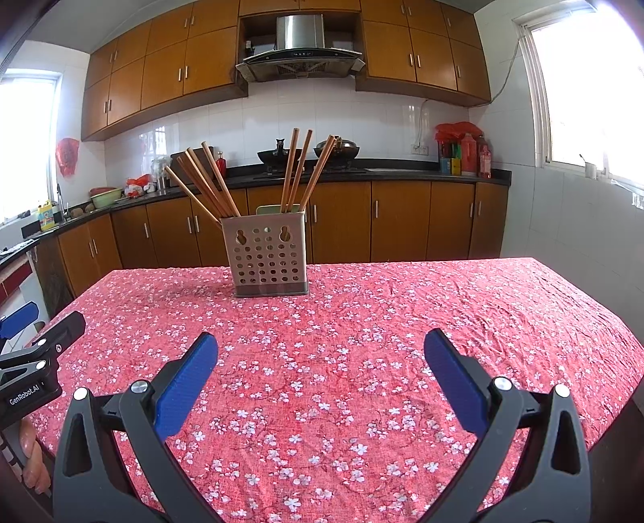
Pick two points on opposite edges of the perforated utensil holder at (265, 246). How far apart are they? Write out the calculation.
Actual span: about 12.6 cm
Edges: (227, 254), (305, 249)
Span in pixels = sqrt((305 - 227)^2 + (254 - 249)^2) = 78 px
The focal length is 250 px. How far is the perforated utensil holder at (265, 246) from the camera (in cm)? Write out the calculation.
Depth = focal length * actual span / span in pixels = 250 * 12.6 / 78 = 40.4 cm
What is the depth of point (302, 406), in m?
0.212
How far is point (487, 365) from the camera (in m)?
0.228
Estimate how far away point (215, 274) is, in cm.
49.3
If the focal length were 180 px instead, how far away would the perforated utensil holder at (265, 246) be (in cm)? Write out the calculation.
Depth = focal length * actual span / span in pixels = 180 * 12.6 / 78 = 29.1 cm
